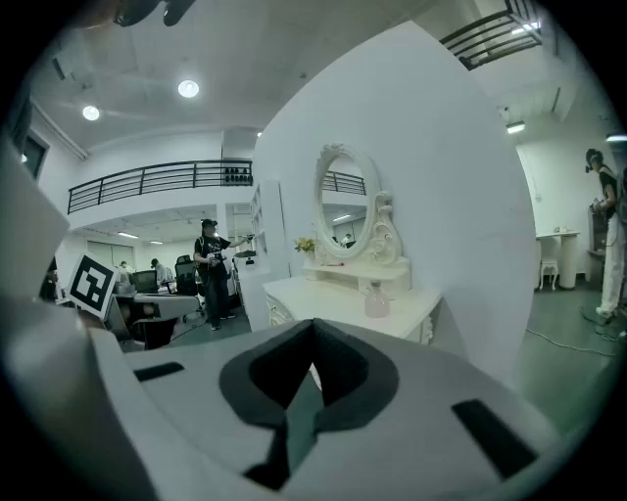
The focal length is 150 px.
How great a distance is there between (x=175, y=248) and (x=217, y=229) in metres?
2.114

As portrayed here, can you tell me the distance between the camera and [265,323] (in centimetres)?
155.6

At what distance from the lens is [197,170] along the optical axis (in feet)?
9.624

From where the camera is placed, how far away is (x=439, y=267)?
438 millimetres

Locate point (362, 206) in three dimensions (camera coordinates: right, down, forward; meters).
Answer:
(0.254, -0.216, 0.721)

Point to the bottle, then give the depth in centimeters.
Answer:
(377, 300), 39.2 centimeters

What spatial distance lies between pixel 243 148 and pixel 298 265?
4177mm

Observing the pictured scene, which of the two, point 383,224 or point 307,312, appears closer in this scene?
point 307,312

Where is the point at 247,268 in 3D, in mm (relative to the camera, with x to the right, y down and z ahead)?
(-1182, 352, 2507)

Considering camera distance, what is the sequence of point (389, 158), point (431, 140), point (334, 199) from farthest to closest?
point (334, 199) > point (389, 158) > point (431, 140)

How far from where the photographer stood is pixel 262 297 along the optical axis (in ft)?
5.165

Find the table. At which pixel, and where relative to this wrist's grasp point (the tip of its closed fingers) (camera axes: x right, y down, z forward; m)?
(305,293), offset (-0.034, 0.171, 0.624)

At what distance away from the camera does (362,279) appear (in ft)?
1.904

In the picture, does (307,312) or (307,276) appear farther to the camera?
(307,276)

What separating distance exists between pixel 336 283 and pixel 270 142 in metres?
2.307

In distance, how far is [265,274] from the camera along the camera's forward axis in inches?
63.67

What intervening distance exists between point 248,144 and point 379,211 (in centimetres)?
476.9

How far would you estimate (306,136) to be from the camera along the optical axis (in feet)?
3.569

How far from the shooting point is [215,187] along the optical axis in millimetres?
2960
